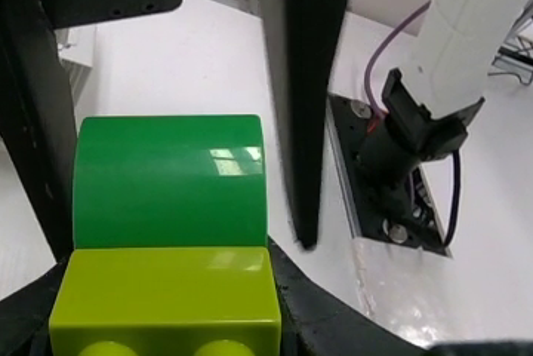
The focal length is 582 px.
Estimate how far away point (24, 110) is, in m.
0.122
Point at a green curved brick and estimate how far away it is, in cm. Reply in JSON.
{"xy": [169, 181], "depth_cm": 9.3}
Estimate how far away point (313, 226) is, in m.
0.140
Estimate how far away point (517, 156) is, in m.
0.813
